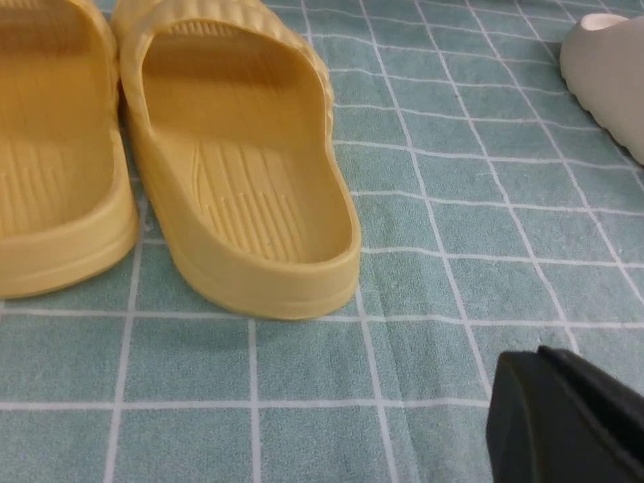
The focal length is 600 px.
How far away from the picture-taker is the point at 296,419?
8.62 inches

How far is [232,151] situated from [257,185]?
26 millimetres

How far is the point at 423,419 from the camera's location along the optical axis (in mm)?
230

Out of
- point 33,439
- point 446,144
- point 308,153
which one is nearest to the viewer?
point 33,439

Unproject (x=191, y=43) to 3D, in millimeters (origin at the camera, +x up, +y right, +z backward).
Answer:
(109, -72, -334)

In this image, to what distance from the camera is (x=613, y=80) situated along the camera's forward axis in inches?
15.69

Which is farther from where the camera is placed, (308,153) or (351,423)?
(308,153)

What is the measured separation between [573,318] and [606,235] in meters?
0.07

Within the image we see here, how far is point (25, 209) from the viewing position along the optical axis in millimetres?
242

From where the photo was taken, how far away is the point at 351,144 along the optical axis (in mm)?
340

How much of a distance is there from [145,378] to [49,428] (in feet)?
0.11

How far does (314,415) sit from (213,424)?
0.121 ft

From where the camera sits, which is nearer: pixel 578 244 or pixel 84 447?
pixel 84 447

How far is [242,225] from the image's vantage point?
0.26 meters

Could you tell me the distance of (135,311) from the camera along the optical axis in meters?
0.24

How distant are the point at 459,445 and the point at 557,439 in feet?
0.47

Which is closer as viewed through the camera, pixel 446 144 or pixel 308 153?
pixel 308 153

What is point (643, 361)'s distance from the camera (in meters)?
0.27

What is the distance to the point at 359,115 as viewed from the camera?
1.186 feet

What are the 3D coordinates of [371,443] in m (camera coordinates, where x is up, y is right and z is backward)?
(-0.073, 0.018, -0.218)

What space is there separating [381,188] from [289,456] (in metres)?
0.16

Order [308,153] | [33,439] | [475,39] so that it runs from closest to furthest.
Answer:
[33,439], [308,153], [475,39]

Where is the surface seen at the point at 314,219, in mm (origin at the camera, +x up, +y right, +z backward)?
(10, -3, -272)
